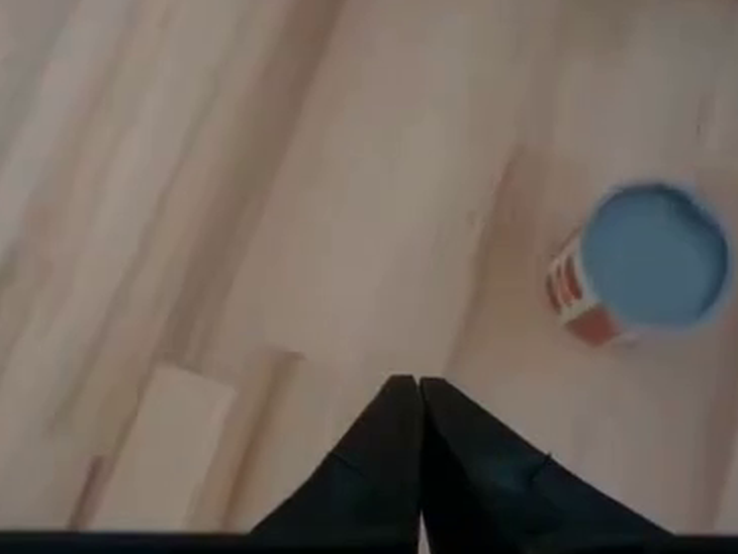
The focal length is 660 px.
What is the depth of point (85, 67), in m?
0.356
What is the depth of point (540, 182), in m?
0.336
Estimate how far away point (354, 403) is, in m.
0.317
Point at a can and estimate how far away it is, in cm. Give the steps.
Pixel: (648, 265)
Opposite edges: (546, 276), (729, 244)
Apparent size = √((729 - 546)² + (276 - 244)²) = 186 px
True size ≈ 7.8 cm
Depth = focal length · true size / apparent size = 660 · 7.8 / 186 = 27.7 cm
